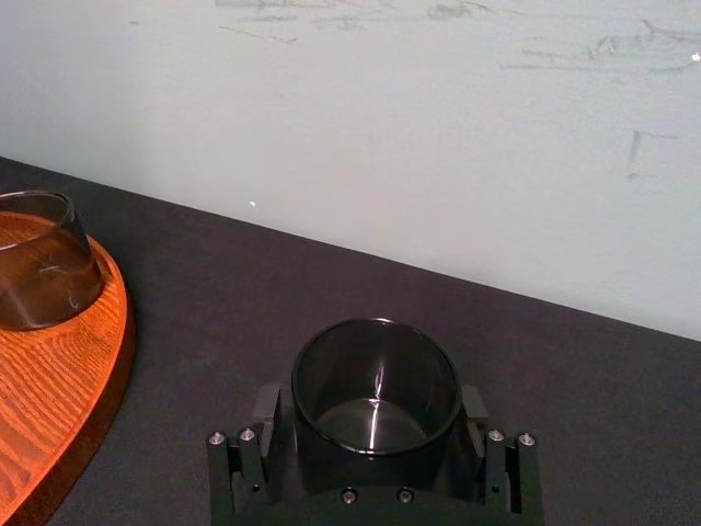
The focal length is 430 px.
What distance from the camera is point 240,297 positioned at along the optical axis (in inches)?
11.82

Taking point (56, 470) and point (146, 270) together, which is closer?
point (56, 470)

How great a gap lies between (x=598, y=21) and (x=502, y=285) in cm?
17.5

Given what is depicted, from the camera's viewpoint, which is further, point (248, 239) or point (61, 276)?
point (248, 239)

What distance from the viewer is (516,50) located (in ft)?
0.79

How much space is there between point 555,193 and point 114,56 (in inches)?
13.81

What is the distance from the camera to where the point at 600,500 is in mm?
196

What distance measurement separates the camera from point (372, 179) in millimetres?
318

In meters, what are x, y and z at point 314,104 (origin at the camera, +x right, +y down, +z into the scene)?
(-0.027, -0.116, 0.303)

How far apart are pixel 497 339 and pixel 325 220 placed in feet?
0.53

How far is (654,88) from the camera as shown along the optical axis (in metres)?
0.23

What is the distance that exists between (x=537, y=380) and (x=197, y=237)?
0.28 meters

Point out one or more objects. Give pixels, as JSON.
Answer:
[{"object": "glass", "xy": [375, 384]}]

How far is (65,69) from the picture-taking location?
0.37 m

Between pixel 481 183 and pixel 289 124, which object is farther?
pixel 289 124

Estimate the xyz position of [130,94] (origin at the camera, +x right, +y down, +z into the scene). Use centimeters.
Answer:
(-18.6, -14.7, 35.8)

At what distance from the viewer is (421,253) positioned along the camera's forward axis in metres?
0.34

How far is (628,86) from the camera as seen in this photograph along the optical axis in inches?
9.06
